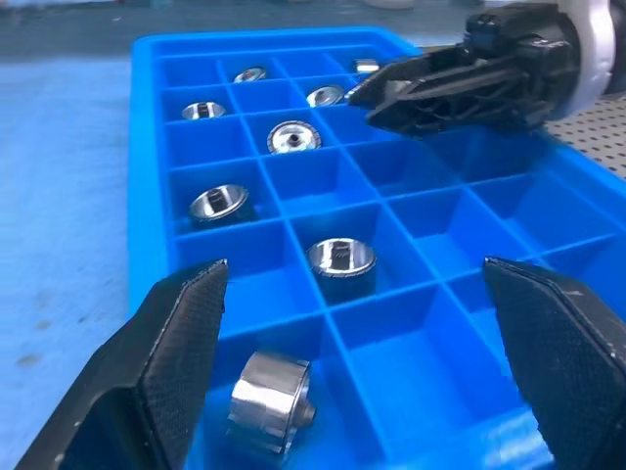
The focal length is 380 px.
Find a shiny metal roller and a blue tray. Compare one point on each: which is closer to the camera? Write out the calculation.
Shiny metal roller: at (270, 406), depth ≈ 13.0 cm
Blue tray: at (414, 391), depth ≈ 16.2 cm
Comparison: 13.0 < 16.2
Answer: shiny metal roller
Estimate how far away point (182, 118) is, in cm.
29.3
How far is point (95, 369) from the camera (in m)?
0.061
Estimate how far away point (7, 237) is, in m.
0.223
